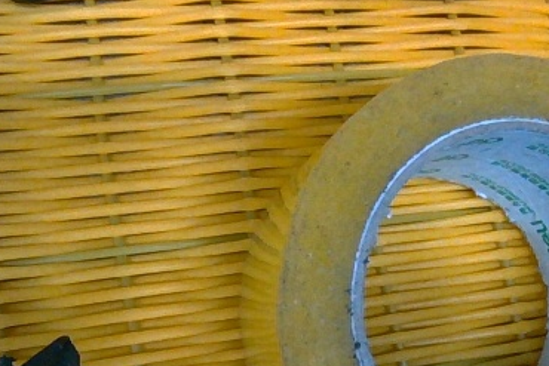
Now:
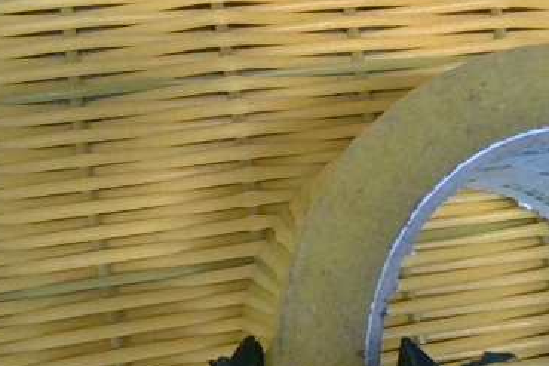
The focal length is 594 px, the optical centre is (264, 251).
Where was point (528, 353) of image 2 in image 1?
[483, 322]
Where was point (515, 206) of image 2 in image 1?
[473, 196]
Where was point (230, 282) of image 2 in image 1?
[229, 254]
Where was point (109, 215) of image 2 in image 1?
[124, 195]
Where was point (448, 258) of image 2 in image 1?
[415, 238]
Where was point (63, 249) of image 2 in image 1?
[85, 222]
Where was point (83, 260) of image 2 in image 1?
[103, 231]
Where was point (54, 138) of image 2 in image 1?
[80, 128]
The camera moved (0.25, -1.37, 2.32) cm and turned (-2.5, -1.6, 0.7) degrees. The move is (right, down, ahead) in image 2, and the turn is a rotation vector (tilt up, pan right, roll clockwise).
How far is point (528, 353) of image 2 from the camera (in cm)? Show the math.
Same point in image 1: (483, 322)
Lens distortion: small
Without the rotation = (483, 322) rotated by (2.5, 1.6, -0.7) degrees = (502, 294)
Parallax in y = 294 - 353 = -59 px
Pixels from centre = 294 - 251 = 43 px
Depth = (focal length * move down - pixels from centre * move ahead) / parallax = (594 * (-1.37) - 43 * 2.32) / (-59) = (-813.78 - 99.76) / (-59) = -913.54 / (-59) = 15.5 cm
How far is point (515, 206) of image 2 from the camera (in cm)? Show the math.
Same point in image 1: (473, 196)
Lens distortion: small
Without the rotation = (473, 196) rotated by (2.5, 1.6, -0.7) degrees = (492, 166)
Parallax in y = 166 - 206 = -40 px
Pixels from centre = 166 - 251 = -85 px
Depth = (focal length * move down - pixels from centre * move ahead) / parallax = (594 * (-1.37) - (-85) * 2.32) / (-40) = (-813.78 - (-197.2)) / (-40) = -616.58 / (-40) = 15.4 cm
